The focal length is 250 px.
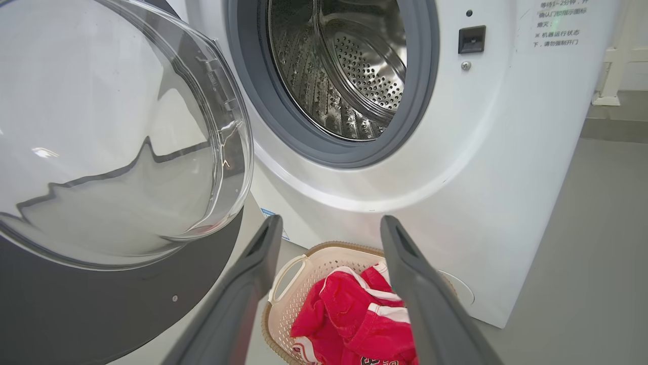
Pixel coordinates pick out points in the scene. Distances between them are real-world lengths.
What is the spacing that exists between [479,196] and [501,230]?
0.06 metres

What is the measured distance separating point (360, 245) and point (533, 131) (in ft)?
1.15

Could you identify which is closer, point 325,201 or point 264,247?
point 264,247

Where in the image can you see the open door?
(76, 304)

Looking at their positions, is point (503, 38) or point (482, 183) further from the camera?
point (482, 183)

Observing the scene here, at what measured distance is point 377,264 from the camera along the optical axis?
471 millimetres

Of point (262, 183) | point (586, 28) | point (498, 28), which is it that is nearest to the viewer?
point (586, 28)

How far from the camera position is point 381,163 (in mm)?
388

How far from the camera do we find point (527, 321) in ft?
1.43

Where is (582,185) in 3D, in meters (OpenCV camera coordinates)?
(0.696, 0.012, 0.639)

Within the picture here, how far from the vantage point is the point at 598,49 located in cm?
17.5

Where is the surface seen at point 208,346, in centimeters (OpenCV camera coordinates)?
(-2.6, 3.7, 5.5)

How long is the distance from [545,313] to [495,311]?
13.1 centimetres

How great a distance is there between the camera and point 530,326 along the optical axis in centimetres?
42.6

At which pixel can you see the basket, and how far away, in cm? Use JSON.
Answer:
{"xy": [283, 284], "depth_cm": 48.8}

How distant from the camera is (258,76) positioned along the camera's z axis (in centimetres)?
46.6

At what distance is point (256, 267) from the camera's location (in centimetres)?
7.5

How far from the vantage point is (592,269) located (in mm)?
472

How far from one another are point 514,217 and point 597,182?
24.08 inches
